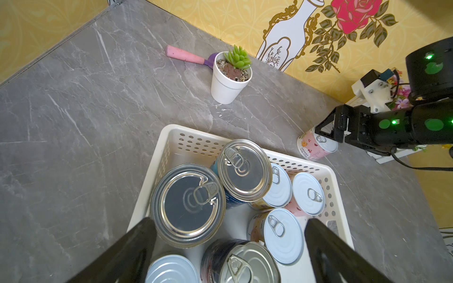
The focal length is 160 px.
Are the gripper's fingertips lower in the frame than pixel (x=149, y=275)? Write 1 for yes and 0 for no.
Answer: 0
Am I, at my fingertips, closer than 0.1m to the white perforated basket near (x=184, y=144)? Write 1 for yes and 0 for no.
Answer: 0
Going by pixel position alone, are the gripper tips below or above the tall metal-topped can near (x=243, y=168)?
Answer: below
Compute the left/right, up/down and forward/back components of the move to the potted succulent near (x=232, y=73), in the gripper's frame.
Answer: right: 0.010m, then up: 0.048m, then forward: 0.317m
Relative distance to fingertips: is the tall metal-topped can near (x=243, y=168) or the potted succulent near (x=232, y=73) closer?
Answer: tall metal-topped can
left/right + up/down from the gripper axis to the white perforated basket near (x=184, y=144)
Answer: left: 0.077m, then down: 0.052m
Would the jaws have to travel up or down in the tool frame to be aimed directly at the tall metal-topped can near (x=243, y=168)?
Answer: down
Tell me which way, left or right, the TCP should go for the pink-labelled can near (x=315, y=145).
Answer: right
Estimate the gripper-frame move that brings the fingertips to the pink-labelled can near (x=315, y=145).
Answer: right: 0.217m, then down: 0.106m, then forward: 0.276m
